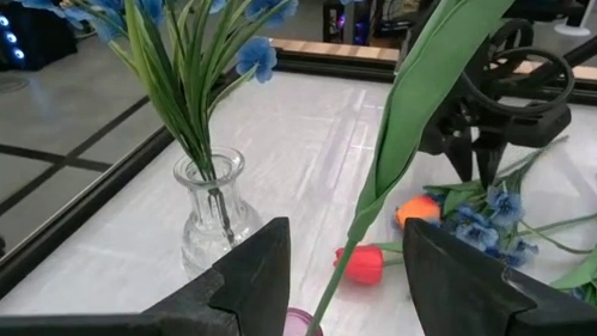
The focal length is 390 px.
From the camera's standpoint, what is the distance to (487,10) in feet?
0.36

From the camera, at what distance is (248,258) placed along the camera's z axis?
8.0cm

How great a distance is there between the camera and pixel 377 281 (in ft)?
1.15

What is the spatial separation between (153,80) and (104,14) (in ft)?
0.15

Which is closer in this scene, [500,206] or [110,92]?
[500,206]

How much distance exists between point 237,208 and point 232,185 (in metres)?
0.02

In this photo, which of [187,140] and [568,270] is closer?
[187,140]

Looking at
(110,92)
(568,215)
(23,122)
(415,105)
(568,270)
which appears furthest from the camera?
(110,92)

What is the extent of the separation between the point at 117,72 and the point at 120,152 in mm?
1121

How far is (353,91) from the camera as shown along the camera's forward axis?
680mm

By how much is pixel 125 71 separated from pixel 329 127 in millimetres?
2747

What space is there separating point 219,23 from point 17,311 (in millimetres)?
310

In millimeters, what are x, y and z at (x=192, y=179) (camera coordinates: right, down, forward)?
(-74, 8, 273)

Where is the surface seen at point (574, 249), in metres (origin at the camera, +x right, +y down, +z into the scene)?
(0.279, 0.082, 0.378)

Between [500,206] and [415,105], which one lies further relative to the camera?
[500,206]

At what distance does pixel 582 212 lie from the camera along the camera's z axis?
421 millimetres

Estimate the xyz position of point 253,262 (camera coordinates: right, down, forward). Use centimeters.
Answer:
(-0.9, 1.9, 7.7)

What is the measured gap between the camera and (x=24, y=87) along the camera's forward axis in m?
2.70

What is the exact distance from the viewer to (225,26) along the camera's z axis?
0.24 metres

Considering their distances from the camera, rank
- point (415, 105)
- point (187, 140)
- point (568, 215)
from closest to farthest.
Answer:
point (415, 105) → point (187, 140) → point (568, 215)

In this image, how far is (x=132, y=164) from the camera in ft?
1.65

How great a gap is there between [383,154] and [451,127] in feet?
0.79

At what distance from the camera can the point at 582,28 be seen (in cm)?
329.2
